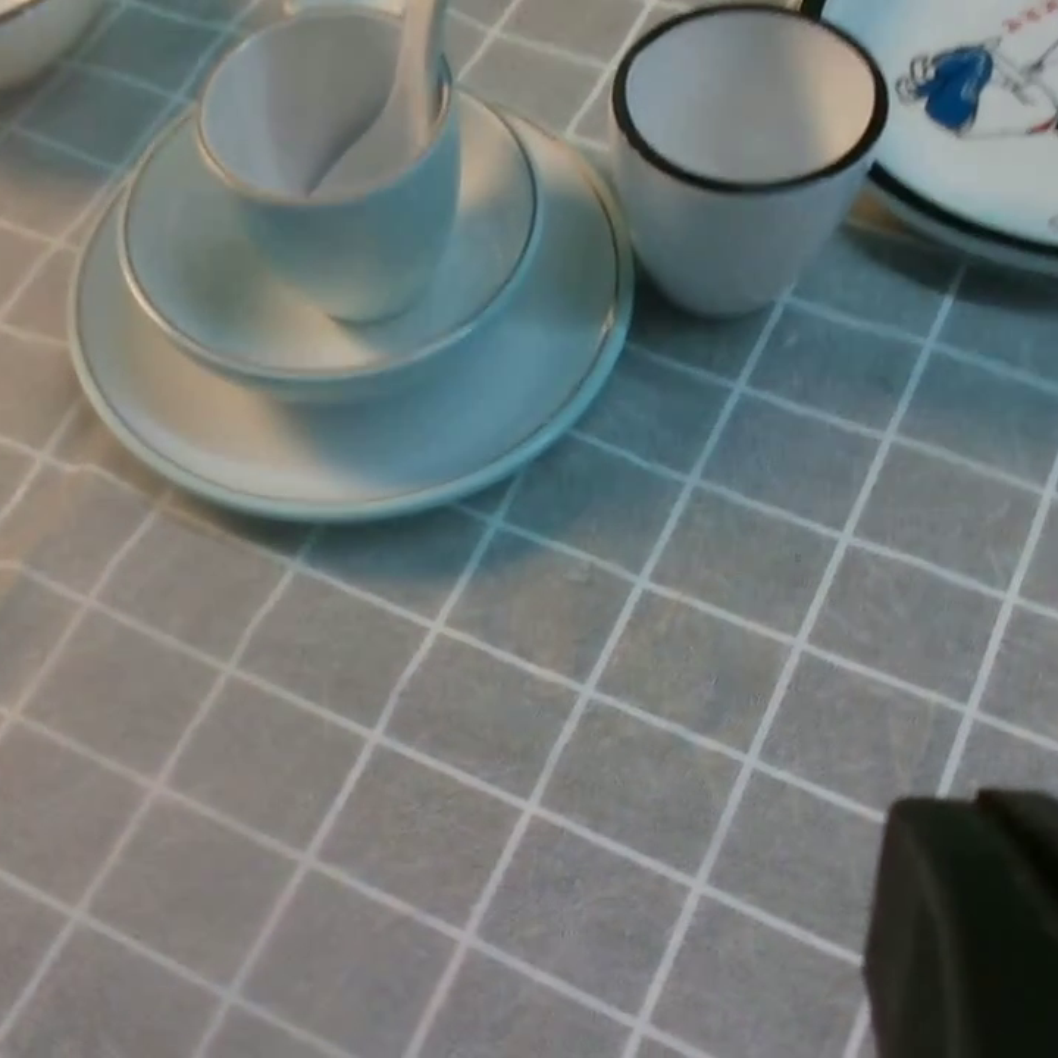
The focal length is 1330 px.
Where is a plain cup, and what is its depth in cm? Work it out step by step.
Pixel: (750, 105)
Opposite edges: (613, 115), (852, 201)
Span in the image = √((852 − 613)² + (201 − 115)²) = 254 px
Actual span ≈ 7.2 cm
Distance = focal length × actual span / span in the image = 1330 × 7.2 / 254 = 37.7 cm
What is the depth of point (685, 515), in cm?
40.2
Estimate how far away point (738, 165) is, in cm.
41.1
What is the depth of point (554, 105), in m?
0.486
